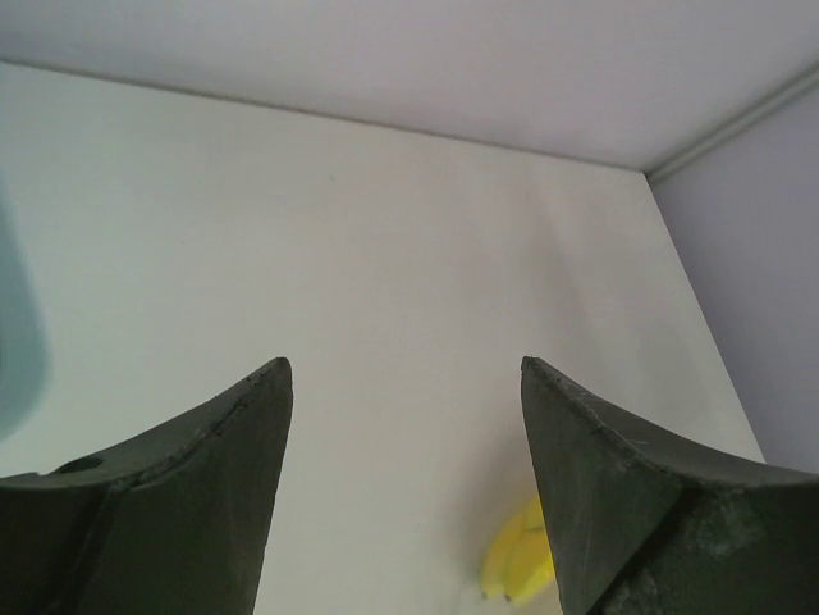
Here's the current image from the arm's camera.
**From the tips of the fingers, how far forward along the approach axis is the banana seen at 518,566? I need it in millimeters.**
Approx. 6mm.

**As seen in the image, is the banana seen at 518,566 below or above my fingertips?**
Below.

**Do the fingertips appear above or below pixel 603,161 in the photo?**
Below.

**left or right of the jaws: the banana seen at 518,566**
Right.

